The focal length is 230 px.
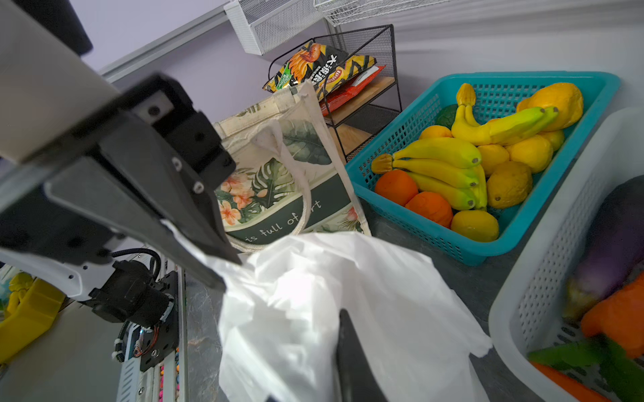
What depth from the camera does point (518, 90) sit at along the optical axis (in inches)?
15.93

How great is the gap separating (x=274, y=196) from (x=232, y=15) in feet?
1.555

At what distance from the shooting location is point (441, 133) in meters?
0.441

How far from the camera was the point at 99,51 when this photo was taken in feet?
1.660

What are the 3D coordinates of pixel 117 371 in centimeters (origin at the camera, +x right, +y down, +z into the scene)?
(-40.5, 32.5, 43.9)

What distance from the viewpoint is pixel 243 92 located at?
2.222 feet

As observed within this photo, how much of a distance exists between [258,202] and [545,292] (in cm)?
33.7

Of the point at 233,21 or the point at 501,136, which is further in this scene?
the point at 233,21

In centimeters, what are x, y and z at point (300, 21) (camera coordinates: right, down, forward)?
(-6.0, -38.2, 53.5)

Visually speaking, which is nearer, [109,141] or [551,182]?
[109,141]

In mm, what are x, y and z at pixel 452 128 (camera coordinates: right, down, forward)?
(250, -118, 444)

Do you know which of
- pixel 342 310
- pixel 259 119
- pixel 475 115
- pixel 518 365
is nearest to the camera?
pixel 342 310

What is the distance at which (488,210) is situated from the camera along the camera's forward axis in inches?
14.23

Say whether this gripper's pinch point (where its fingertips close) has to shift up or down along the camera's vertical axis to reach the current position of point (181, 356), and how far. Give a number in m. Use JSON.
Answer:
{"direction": "down", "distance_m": 0.226}

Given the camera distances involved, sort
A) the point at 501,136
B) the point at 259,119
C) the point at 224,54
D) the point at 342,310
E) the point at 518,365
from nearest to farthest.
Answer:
the point at 342,310, the point at 518,365, the point at 501,136, the point at 259,119, the point at 224,54

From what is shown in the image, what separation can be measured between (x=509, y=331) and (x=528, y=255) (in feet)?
0.238

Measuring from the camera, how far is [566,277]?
256 mm

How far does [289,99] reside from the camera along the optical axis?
406mm

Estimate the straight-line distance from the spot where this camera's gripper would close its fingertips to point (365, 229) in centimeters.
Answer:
32.1

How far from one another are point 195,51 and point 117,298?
549 mm

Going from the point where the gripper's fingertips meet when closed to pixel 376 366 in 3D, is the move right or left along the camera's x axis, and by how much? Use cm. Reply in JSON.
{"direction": "right", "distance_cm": 2.2}

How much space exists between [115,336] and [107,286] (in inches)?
8.80

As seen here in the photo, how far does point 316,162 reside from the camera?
320 mm

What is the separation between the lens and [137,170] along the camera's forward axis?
99 millimetres

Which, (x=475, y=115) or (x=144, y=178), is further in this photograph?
(x=475, y=115)

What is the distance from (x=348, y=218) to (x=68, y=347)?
0.723 m

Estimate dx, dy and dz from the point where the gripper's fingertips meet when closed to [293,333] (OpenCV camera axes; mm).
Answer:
(-9, -8, -23)
